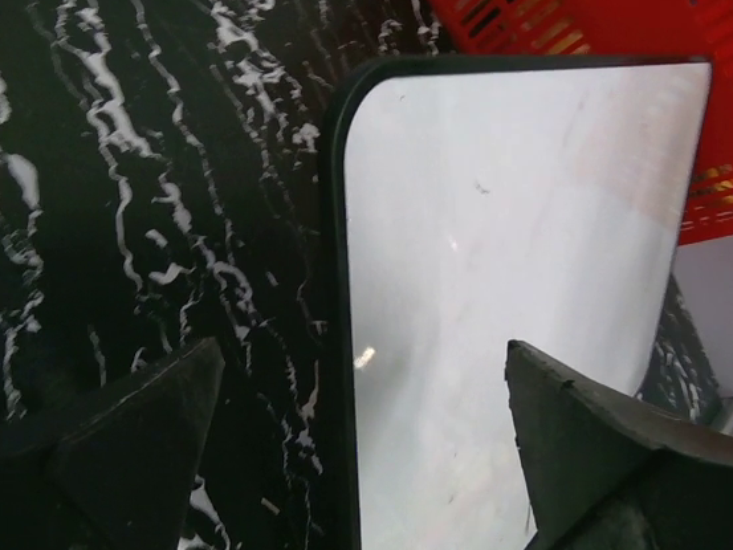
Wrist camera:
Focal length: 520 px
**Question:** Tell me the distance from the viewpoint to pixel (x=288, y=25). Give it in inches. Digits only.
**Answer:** 15.3

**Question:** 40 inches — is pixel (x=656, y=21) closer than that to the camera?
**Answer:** Yes

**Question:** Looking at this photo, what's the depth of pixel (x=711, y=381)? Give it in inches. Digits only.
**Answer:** 27.9

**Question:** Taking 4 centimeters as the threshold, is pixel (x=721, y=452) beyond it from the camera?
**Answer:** Yes

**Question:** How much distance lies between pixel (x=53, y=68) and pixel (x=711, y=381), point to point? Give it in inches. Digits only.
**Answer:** 32.3

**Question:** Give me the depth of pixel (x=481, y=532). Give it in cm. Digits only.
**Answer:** 26.3

